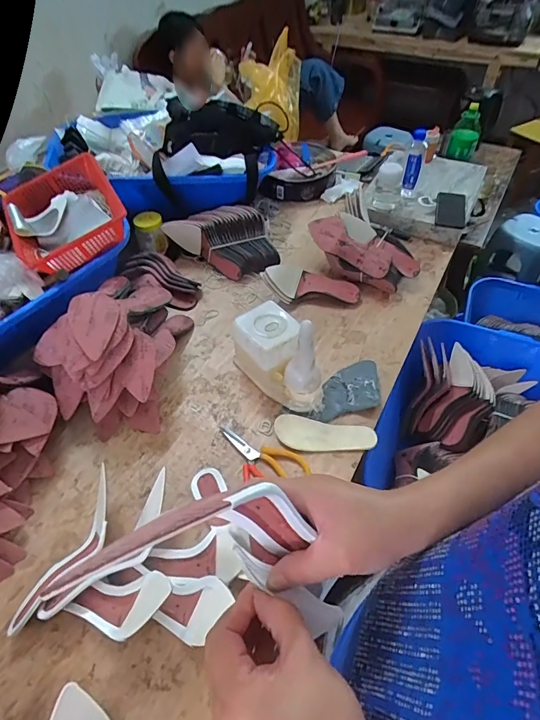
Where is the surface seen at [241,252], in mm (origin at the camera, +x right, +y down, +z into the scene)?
(-72, -276, 1069)

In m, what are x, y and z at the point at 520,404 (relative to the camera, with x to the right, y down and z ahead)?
(0.612, 0.108, 1.022)

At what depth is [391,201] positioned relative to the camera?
1.19m

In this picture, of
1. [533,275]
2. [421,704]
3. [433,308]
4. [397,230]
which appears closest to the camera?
[421,704]

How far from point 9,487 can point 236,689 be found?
594 millimetres

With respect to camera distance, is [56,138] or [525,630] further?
[56,138]

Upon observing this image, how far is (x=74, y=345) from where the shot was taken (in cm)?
70.9

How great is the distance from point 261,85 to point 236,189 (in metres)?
0.51

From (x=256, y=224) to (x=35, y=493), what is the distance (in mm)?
814

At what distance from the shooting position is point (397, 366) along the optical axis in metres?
0.88

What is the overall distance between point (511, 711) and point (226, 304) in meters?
0.92

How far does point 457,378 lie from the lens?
1054mm

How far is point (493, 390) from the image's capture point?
1029mm

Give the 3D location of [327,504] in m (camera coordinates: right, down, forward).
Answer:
(0.039, 0.099, 0.285)

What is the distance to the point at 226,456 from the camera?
0.75 m

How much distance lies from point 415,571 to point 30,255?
89.2 cm

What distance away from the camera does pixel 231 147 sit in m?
1.13

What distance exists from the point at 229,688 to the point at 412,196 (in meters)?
1.26

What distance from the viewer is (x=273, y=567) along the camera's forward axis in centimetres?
29.4

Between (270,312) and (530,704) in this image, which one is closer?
(530,704)

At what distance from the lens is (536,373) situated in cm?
104.2

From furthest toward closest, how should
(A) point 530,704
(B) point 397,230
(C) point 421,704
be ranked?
(B) point 397,230 > (C) point 421,704 > (A) point 530,704

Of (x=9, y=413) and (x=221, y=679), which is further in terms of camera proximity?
(x=9, y=413)
